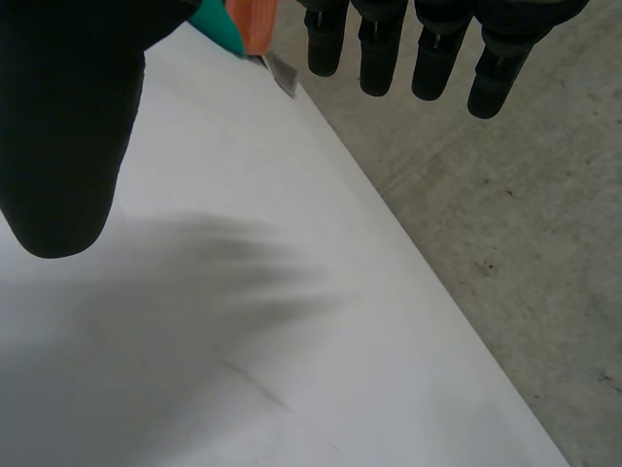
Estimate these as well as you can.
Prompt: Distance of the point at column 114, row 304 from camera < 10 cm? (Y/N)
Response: N

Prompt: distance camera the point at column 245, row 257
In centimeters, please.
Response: 29.4 cm

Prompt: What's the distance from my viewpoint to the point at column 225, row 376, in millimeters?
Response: 219 mm

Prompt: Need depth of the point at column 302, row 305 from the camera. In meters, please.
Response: 0.308 m

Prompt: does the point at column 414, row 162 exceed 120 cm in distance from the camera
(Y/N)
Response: N

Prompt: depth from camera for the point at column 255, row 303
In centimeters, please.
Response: 27.1 cm

